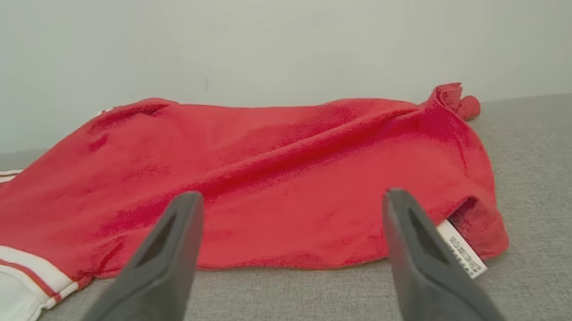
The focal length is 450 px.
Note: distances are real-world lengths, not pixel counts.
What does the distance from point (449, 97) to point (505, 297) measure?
0.660ft

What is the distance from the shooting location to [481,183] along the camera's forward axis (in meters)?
0.284

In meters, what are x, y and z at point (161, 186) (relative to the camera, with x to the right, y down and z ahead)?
(-0.090, 0.019, 0.331)

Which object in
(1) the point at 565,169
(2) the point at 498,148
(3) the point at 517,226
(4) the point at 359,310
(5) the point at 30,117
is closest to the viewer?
(4) the point at 359,310

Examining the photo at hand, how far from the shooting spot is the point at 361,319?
21.6 cm

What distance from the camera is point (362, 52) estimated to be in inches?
21.85

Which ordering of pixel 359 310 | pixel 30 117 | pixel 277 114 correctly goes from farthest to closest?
pixel 30 117
pixel 277 114
pixel 359 310

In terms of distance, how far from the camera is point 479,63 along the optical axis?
1.788 feet

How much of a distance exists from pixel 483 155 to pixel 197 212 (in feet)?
0.833

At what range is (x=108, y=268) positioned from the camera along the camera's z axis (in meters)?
0.266

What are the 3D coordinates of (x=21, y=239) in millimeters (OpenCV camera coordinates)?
(-172, 52, 298)

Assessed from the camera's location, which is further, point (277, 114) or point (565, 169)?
point (277, 114)

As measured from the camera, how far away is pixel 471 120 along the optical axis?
0.377m

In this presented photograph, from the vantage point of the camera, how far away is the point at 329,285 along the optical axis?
236 millimetres

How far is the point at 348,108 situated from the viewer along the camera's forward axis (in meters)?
0.377

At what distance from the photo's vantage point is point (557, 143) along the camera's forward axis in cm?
32.5

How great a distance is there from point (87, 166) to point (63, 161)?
2.6 centimetres

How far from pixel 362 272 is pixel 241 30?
1.299 ft

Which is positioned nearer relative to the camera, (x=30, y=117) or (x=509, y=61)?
(x=509, y=61)

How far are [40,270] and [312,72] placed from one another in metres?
0.400

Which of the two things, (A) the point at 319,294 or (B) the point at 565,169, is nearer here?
(A) the point at 319,294

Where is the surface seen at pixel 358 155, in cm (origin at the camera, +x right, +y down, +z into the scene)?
(5.5, -0.3, 33.9)

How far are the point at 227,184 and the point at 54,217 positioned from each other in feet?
0.398
